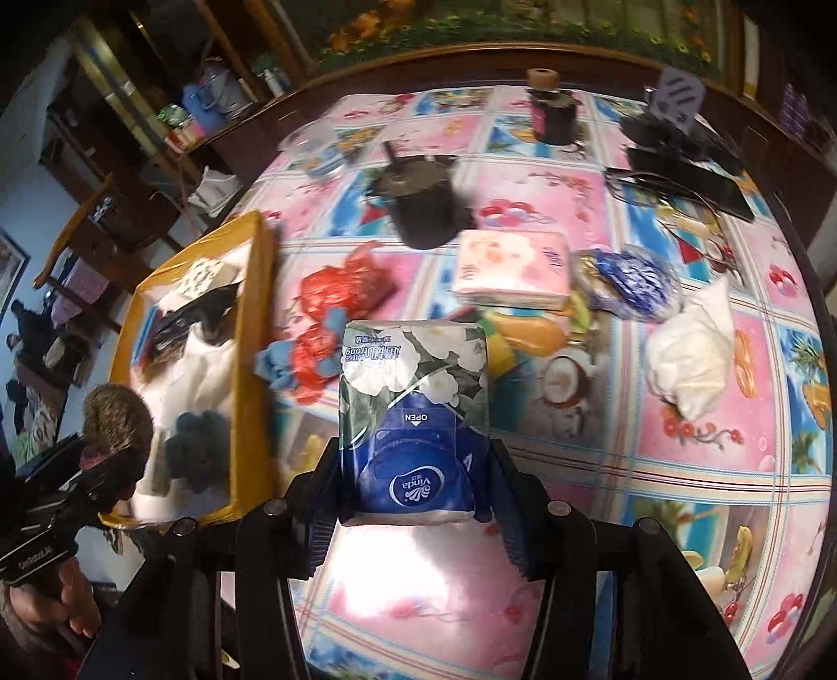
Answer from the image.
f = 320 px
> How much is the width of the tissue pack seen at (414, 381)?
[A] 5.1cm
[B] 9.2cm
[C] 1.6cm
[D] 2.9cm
A
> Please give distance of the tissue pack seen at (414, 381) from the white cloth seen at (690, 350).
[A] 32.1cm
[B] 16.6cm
B
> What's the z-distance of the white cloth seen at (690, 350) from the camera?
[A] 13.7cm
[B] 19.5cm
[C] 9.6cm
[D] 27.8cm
A
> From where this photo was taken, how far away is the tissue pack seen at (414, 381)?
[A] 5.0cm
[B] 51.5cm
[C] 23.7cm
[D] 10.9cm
D
